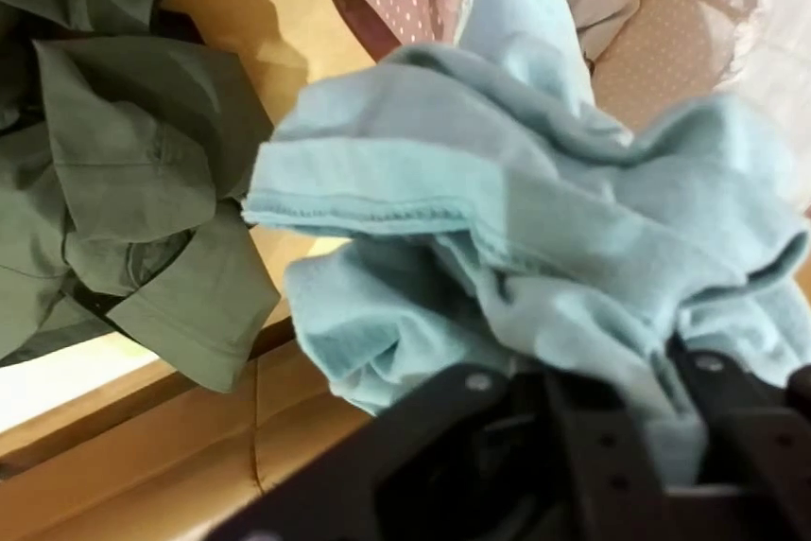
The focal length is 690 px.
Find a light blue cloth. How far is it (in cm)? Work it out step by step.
Location: (566, 238)
Endpoints: (379, 64), (704, 431)
Apparent size = √((704 - 379)² + (431 - 64)²) = 490 px
Physical size ≈ 9.6 cm
Distance from the camera = focal length · physical size / apparent size = 690 · 9.6 / 490 = 13.5 cm
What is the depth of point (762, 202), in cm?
13.7
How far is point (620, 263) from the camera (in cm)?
12.9
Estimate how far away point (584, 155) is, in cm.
14.6
